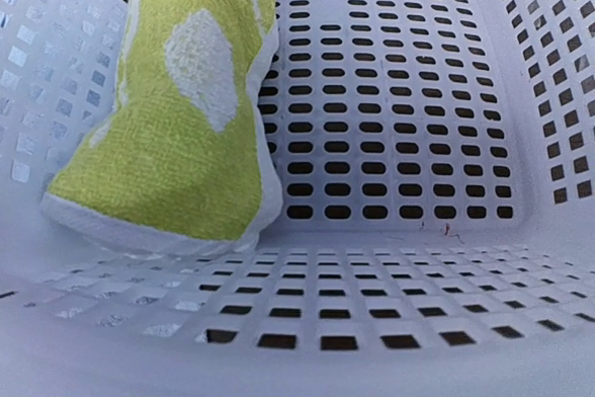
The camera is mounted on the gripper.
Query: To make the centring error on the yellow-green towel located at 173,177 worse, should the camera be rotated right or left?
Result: Right
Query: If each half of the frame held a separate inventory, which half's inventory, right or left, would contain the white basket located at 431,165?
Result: Right
